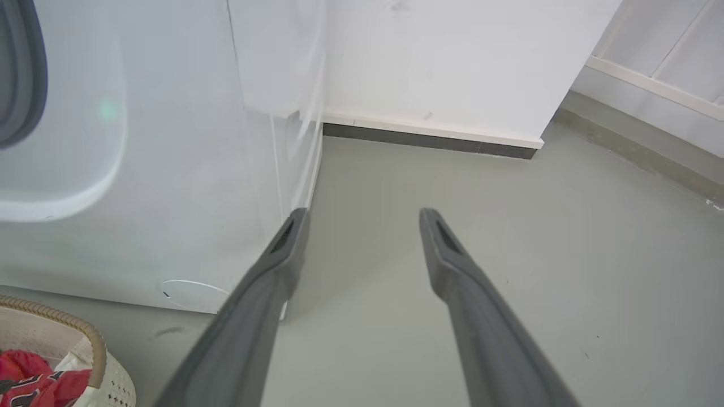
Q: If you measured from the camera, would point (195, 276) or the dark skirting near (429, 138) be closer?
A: point (195, 276)
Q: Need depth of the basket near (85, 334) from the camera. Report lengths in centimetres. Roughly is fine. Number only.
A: 29
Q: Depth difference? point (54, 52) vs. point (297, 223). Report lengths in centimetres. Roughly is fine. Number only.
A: 8
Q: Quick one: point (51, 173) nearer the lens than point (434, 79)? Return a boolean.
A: true
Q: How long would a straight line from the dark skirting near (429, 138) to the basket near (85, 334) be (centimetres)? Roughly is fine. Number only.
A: 84
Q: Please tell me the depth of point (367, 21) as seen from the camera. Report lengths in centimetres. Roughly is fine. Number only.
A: 67
